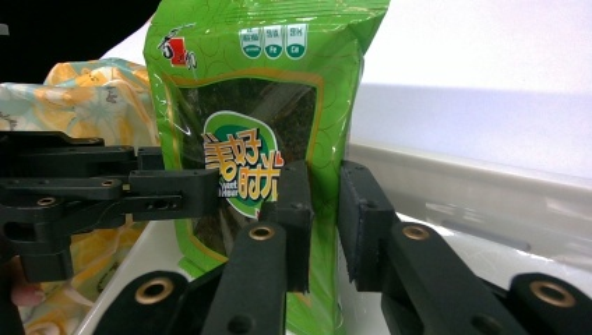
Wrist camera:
Q: Which object lies further away from the lens, the spot at pixel (127, 263) or the spot at pixel (349, 176)?
A: the spot at pixel (127, 263)
Q: What's the distance to the spot at pixel (481, 250) from the camera position (mm)?
A: approximately 135 mm
Q: Tell me how far into the scene the spot at pixel (503, 161) sits, measured from the camera. I need it in mm.
A: approximately 154 mm
Q: is the spot at pixel (240, 109) more distant from the lens than the spot at pixel (261, 284)
A: yes
Q: Give me the range from the camera to the spot at pixel (109, 186). I need it in mm.
A: approximately 128 mm
Q: Estimate the distance that separates the spot at pixel (349, 176) and the spot at pixel (503, 161). I need it in mm.
A: approximately 110 mm
Q: Estimate the real-world distance between the spot at pixel (109, 186) and the spot at pixel (261, 284). I need it in mm.
A: approximately 104 mm
